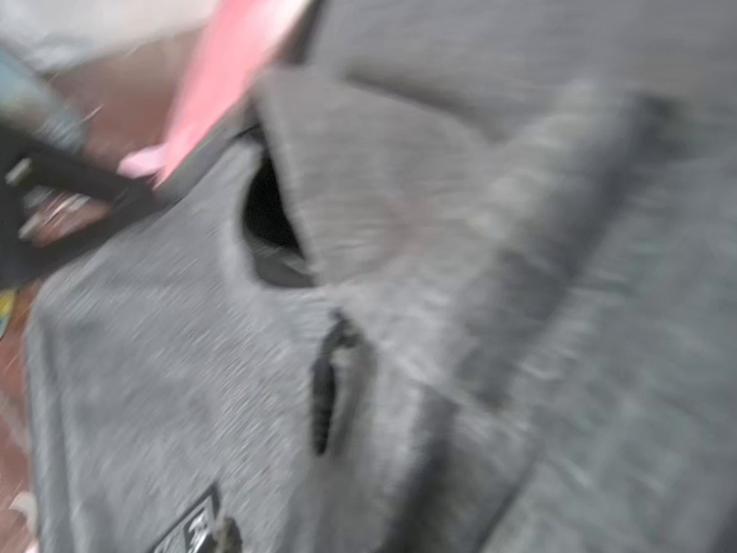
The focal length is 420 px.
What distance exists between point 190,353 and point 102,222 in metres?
0.069

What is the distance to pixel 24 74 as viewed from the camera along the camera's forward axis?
42.6 centimetres

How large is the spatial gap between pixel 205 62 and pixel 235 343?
0.883ft

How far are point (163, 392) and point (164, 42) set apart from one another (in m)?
0.435

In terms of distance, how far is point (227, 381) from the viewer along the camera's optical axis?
18.1 centimetres

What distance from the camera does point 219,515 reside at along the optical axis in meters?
0.164

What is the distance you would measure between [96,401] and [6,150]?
12.9 centimetres

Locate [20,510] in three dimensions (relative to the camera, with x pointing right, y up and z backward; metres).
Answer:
(-0.309, -0.193, -0.337)

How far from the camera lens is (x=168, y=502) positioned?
0.180 m

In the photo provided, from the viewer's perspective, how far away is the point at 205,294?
20.9 centimetres

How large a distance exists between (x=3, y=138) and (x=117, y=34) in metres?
0.475

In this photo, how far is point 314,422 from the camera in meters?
0.141

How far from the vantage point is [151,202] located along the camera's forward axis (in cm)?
20.5

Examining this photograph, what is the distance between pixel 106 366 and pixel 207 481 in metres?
0.101

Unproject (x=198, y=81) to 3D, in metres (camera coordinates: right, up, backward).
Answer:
(-0.146, 0.154, -0.353)

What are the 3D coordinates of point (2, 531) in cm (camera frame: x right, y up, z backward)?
(-32.6, -21.2, -33.6)

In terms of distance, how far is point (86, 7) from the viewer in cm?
50.3

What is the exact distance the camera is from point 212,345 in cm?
19.3
